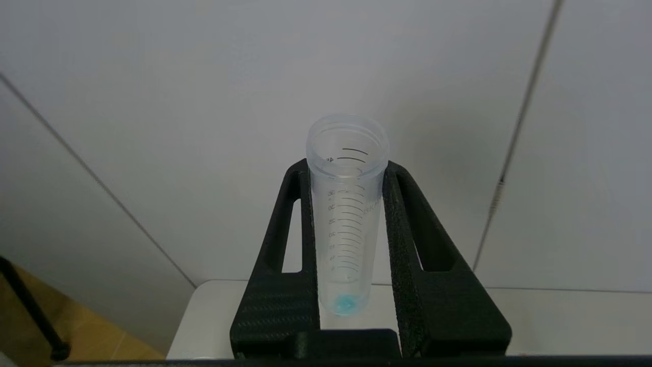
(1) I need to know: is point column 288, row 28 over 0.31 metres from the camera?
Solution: no
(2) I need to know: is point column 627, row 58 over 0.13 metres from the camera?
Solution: yes
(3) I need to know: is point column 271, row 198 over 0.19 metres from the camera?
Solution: yes
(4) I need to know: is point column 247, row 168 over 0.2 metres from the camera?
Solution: yes
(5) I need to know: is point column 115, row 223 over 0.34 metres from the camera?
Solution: yes
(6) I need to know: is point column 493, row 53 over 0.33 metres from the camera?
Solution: no
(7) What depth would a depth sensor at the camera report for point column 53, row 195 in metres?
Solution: about 0.402 metres
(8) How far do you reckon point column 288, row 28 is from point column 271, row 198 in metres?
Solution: about 0.176 metres
